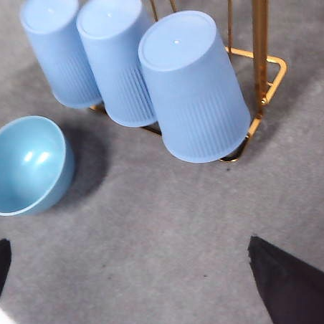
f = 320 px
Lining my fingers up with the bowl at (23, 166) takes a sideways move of 134 mm left.
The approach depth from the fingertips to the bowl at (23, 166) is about 280 mm.
